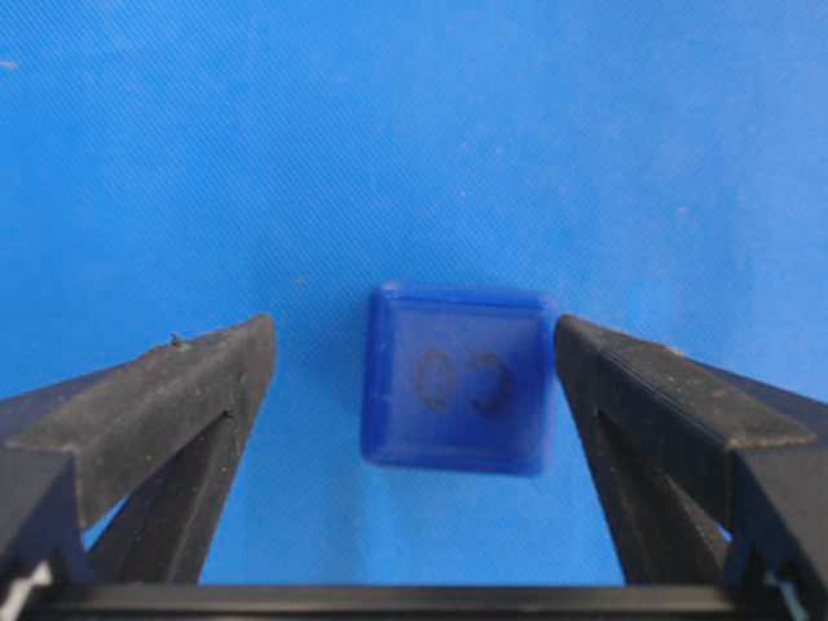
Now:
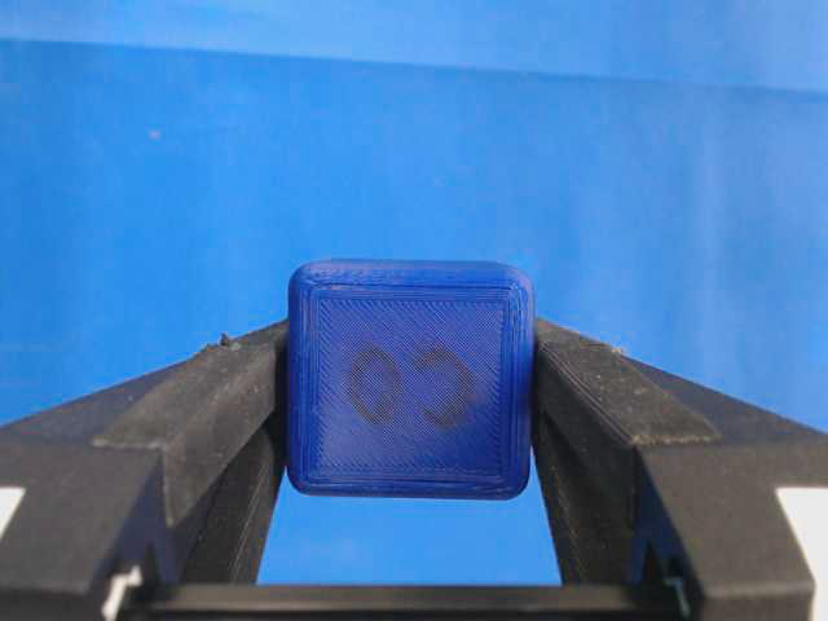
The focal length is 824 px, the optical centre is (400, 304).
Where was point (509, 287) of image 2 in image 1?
moved
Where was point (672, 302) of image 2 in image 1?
out of view
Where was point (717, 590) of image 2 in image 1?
on the gripper
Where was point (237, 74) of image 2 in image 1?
out of view
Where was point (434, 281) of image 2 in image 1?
moved
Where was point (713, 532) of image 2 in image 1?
on the gripper
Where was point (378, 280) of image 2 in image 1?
moved
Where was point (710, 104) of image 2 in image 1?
out of view
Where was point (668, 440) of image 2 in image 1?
on the gripper
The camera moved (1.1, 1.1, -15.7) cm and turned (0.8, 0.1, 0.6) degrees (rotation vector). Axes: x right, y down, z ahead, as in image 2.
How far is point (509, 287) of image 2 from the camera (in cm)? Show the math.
Match in image 1: it moved, so can't triangulate
Depth ~ 13.7 cm
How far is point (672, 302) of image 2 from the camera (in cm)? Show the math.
Match in image 1: out of view, so can't triangulate
Depth ~ 37.5 cm
